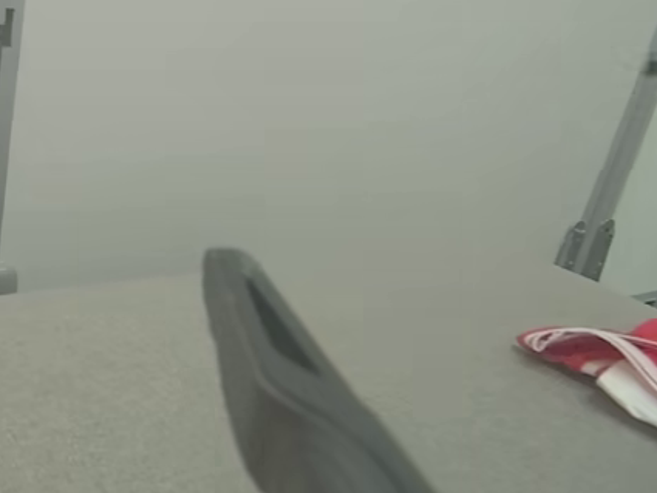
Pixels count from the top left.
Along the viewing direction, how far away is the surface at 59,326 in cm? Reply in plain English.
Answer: 40.2 centimeters or so.
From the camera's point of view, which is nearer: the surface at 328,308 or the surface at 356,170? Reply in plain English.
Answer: Closer: the surface at 328,308
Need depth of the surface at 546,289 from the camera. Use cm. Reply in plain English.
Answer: It's roughly 65.5 centimeters from the lens.
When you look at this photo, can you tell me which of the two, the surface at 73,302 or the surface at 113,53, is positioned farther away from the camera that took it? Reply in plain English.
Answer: The surface at 113,53 is the farther one.
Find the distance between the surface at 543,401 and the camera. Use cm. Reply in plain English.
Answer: Approximately 46.9 centimeters.
